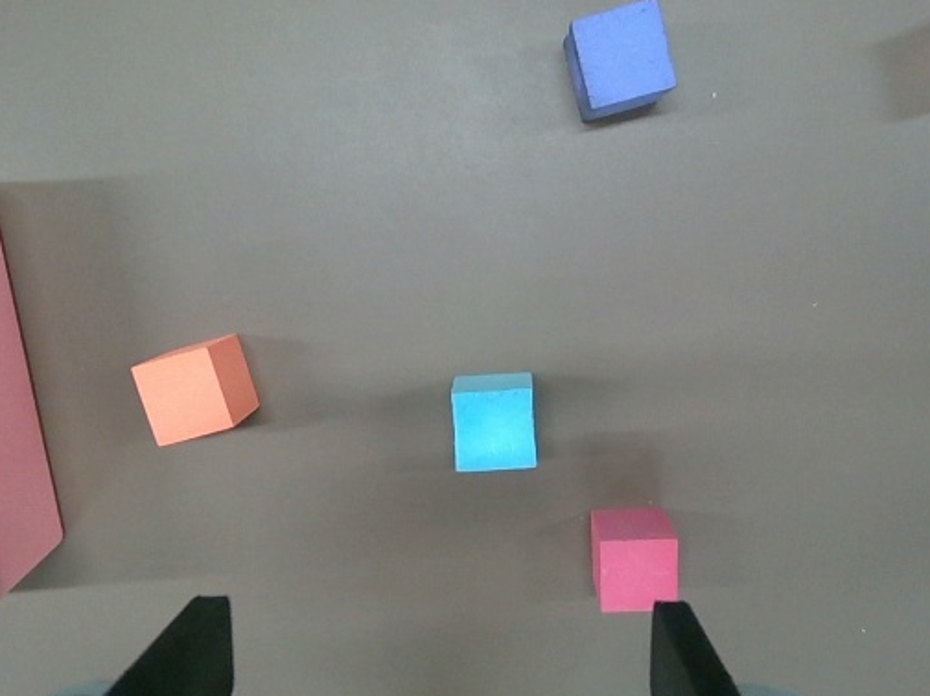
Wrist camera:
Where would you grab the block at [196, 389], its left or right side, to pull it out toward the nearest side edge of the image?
left
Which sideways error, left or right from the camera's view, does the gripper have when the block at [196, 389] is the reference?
right
